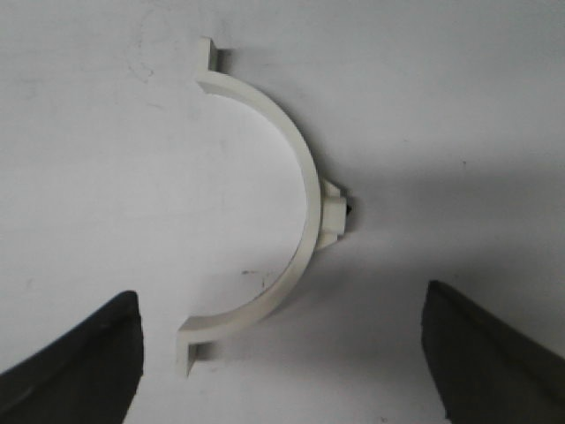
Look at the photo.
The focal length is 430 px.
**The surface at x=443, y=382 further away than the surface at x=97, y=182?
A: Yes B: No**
B

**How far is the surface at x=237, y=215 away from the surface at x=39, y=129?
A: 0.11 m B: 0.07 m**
A

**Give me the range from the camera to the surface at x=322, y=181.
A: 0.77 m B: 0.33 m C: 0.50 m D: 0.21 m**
D

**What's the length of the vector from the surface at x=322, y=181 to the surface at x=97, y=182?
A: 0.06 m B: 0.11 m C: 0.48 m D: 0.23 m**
B

